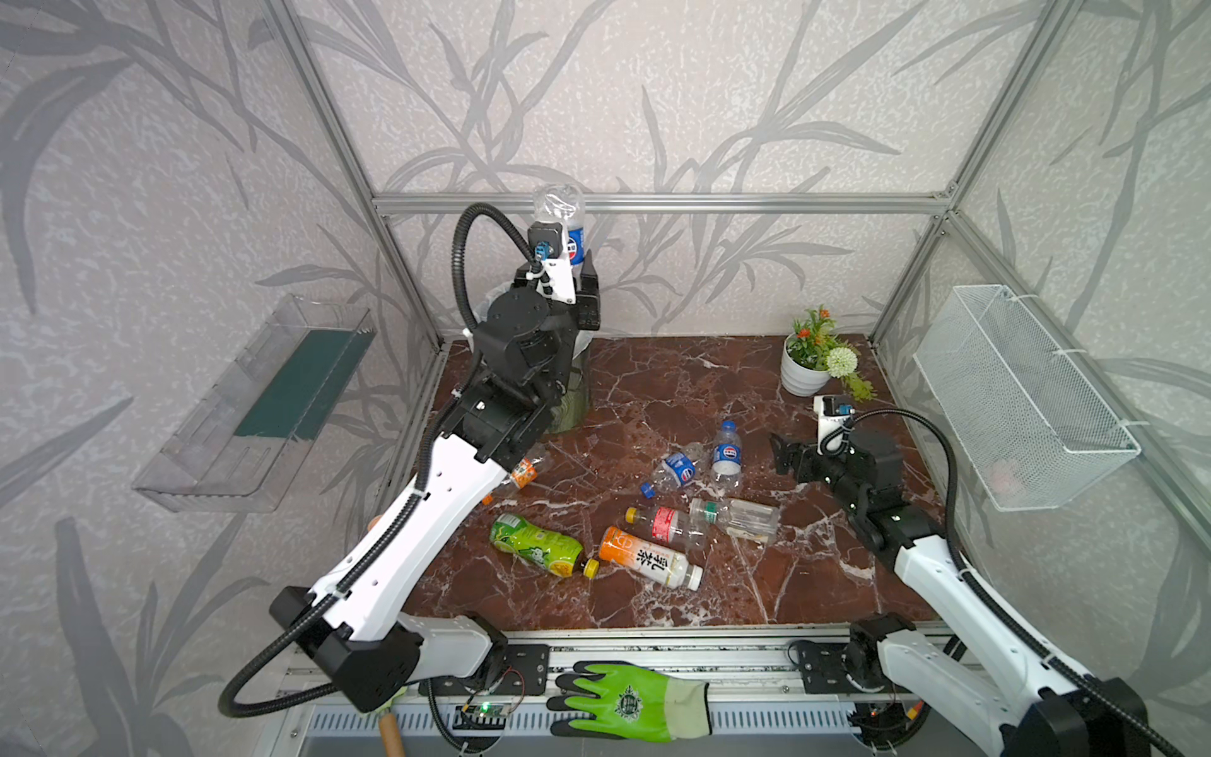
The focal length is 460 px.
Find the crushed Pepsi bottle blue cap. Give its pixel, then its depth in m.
(678, 469), 0.940 m
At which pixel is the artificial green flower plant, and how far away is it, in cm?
(815, 340), 100.9 cm
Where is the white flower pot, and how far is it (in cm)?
(801, 380), 105.3 cm
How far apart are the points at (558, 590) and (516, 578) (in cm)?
8.2
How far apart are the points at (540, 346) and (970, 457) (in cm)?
75.6
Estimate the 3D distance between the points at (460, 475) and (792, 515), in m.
0.718
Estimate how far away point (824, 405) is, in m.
0.718
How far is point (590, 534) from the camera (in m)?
0.897
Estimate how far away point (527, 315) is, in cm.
42.3
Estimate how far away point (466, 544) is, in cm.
88.7
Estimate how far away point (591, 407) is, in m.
1.093
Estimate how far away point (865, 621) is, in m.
0.682
